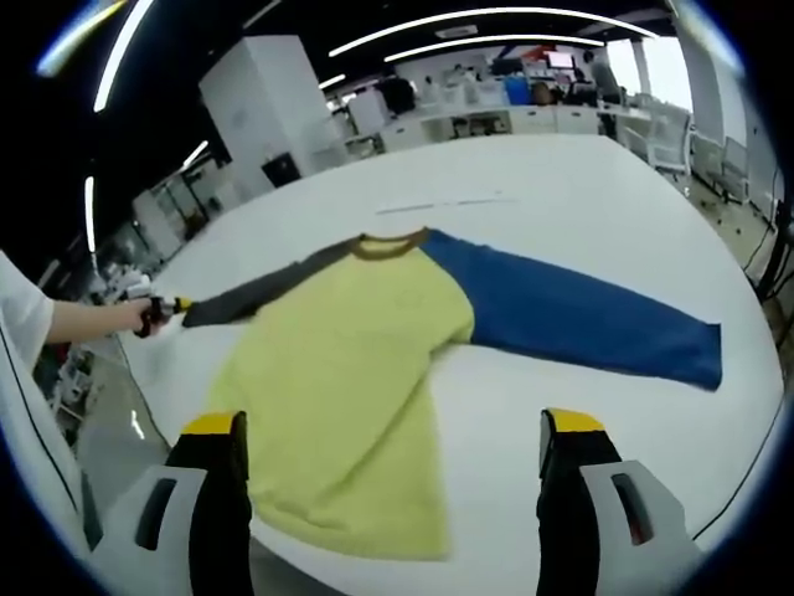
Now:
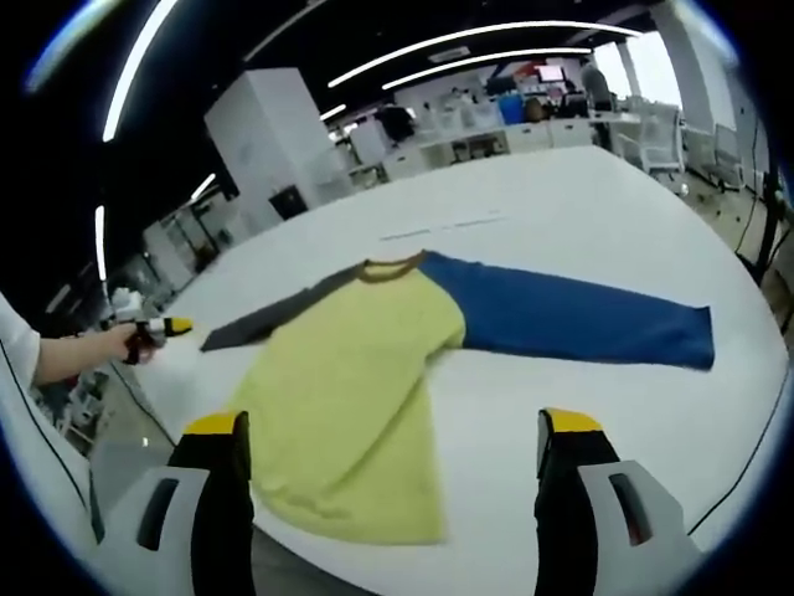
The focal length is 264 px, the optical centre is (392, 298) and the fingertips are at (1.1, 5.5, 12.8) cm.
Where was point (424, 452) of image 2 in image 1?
[427, 461]
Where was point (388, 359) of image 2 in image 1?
[387, 351]
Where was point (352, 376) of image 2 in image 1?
[347, 368]
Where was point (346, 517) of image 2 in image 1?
[342, 528]
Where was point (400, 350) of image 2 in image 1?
[399, 339]
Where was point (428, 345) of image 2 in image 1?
[433, 339]
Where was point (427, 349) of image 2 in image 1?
[431, 343]
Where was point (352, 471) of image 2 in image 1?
[352, 473]
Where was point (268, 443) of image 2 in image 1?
[258, 439]
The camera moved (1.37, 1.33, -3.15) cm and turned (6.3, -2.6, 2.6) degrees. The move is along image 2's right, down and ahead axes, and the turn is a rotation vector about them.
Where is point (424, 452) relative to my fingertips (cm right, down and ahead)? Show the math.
In image 1: (427, 461)
Lens distortion: noticeable, but triangulation still works here
Corrected for the turn = (427, 461) rotated by (-6.3, 2.6, -2.6) degrees = (451, 504)
Shift in y = 504 − 452 = 52 px
Pixels from centre = 504 − 298 = 206 px
Depth = (focal length × move down − pixels from centre × move ahead) / shift = (264 × 1.33 − 206 × (-3.15)) / 52 = (351.12 − (-648.9)) / 52 = 1000.02 / 52 = 19.2 cm
Right of the camera ≈ 2.7 cm
Down from the camera ≈ 12.9 cm
From the fingertips = (right, down, depth) − fingertips = (2.7, 12.9, 19.2) − (1.1, 5.5, 12.8) = (1.6, 7.4, 6.4) cm
Would closing now pinch that exact spot? no
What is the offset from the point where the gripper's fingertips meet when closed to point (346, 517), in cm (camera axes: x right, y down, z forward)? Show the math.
In image 1: (342, 528)
Lens distortion: too large to triangulate
Depth by eye ≈ 16.1 cm
Right of the camera ≈ -3.8 cm
Down from the camera ≈ 18.2 cm
From the fingertips = (right, down, depth) − fingertips = (-3.8, 18.2, 16.1) − (1.1, 5.5, 12.8) = (-4.9, 12.7, 3.3) cm
Would closing now pinch that exact spot? no
